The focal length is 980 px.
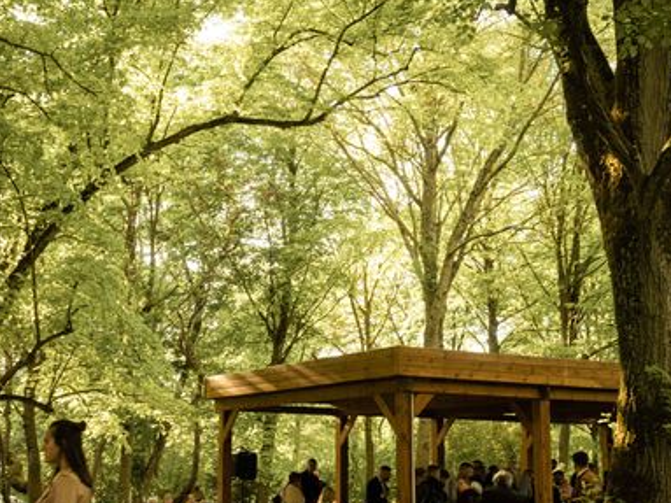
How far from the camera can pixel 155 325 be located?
29.7 meters

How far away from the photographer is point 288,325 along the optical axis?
29.2 metres

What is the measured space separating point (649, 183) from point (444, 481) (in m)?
8.43

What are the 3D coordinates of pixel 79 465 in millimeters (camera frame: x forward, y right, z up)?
(5282, -1401, -1170)

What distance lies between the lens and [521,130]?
948 inches

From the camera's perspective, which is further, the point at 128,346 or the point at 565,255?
the point at 565,255

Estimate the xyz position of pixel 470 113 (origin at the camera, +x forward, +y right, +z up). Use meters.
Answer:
(24.72, 3.37, 3.45)

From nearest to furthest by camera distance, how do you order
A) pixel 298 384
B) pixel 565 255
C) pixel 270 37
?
1. pixel 298 384
2. pixel 270 37
3. pixel 565 255

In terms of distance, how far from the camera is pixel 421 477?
15.5 m

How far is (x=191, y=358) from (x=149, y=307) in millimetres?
2244

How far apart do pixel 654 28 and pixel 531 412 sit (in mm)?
7595

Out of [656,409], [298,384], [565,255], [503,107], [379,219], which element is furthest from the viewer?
[379,219]

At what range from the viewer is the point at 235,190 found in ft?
96.7

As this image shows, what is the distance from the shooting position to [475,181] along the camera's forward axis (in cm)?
2606

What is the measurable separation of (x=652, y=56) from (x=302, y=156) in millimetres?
18971

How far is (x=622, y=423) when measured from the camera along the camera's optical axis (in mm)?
9902

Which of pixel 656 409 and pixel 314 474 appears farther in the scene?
pixel 314 474

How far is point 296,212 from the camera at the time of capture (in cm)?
2904

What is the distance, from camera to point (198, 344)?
99.6 feet

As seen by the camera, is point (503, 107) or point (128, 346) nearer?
point (128, 346)

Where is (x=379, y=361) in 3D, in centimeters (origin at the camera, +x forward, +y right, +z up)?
(1271, 57, -144)

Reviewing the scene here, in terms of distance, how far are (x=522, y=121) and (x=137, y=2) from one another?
40.7 ft

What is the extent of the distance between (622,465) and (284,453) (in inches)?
1122
